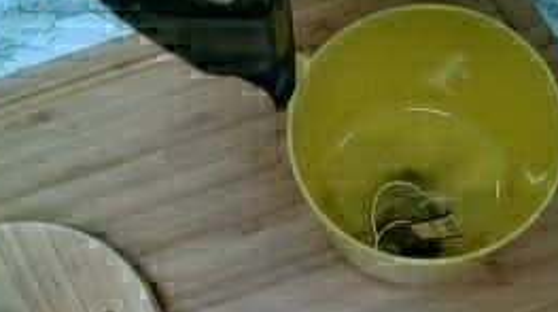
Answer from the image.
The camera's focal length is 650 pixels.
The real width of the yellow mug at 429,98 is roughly 12 cm.
